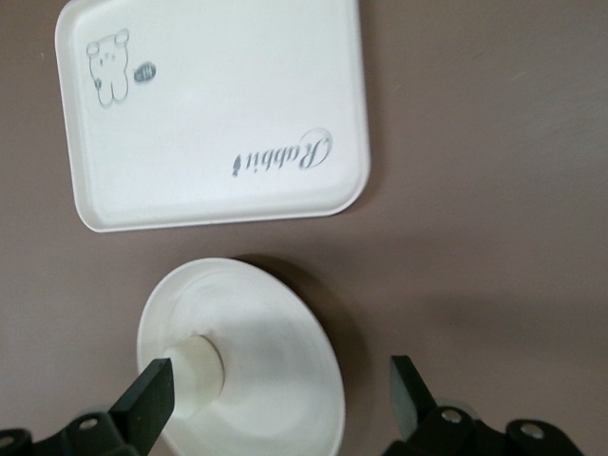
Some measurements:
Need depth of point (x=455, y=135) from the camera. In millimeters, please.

225

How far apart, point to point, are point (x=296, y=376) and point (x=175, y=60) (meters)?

0.278

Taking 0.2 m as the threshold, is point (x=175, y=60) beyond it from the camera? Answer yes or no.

yes

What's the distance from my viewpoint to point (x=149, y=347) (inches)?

13.3

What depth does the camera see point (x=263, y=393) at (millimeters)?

301

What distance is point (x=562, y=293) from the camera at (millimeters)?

209

